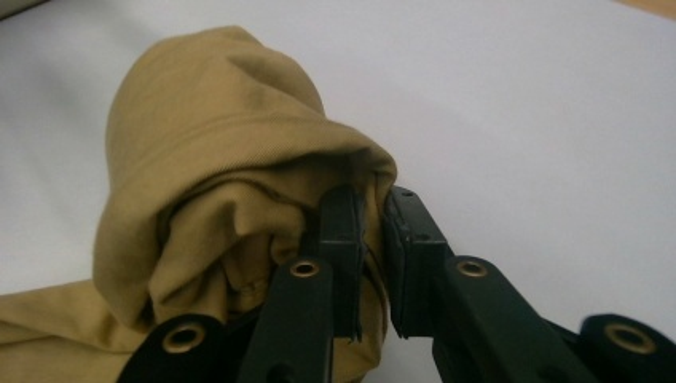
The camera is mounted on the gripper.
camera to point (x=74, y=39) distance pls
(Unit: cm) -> 25.9cm
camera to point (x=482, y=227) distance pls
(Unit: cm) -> 15.8cm
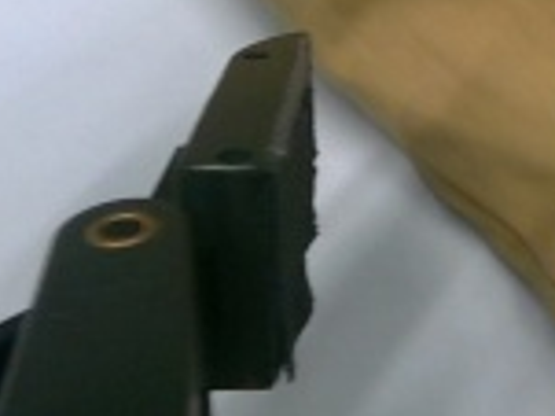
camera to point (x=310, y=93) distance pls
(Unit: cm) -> 10.0cm
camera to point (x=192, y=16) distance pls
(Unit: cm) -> 14.6cm
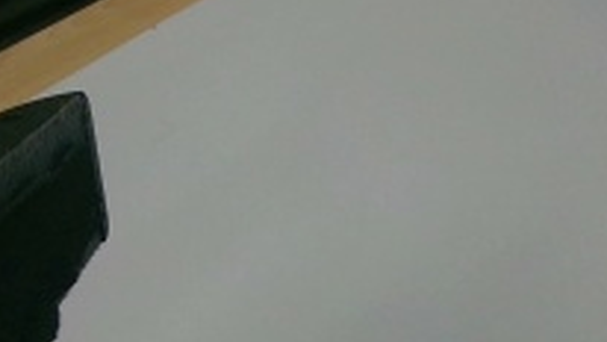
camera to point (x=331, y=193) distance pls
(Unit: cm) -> 30.3cm
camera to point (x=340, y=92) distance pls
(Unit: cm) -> 35.4cm
